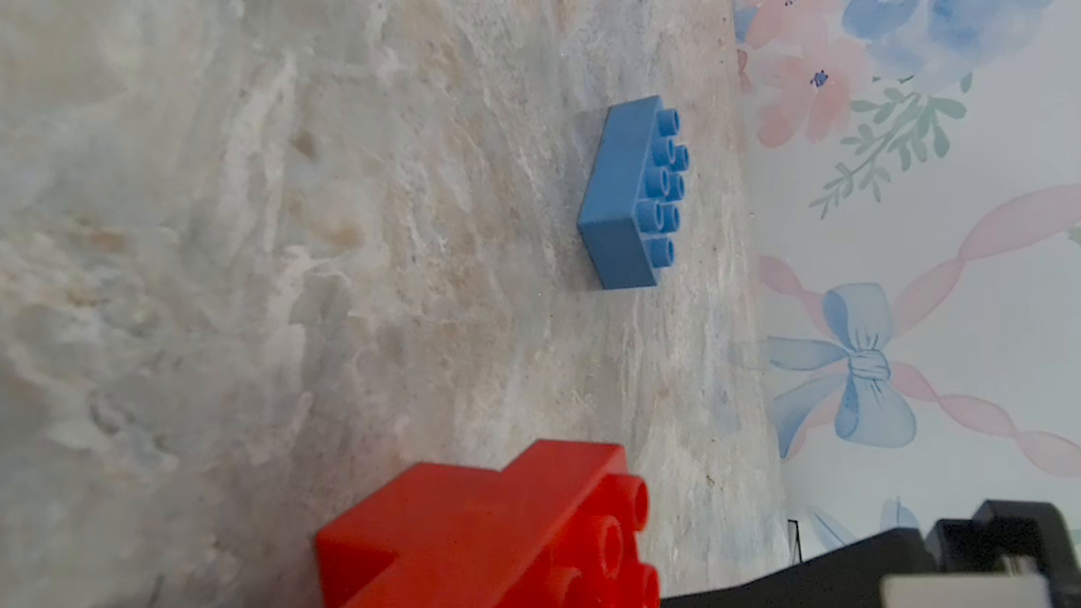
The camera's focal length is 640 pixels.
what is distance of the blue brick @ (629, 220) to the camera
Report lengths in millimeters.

It's about 204 millimeters away.

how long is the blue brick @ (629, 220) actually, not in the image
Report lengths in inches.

It comes to about 2.7 inches.

